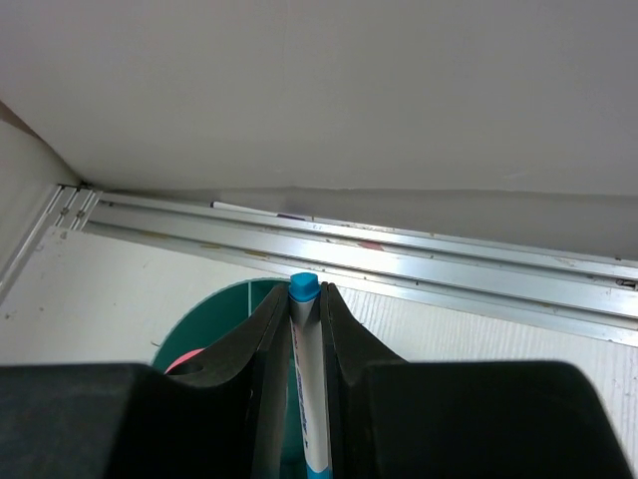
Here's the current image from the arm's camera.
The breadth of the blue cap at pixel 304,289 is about 1.1 cm.
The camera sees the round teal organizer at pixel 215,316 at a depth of 26.3 cm.
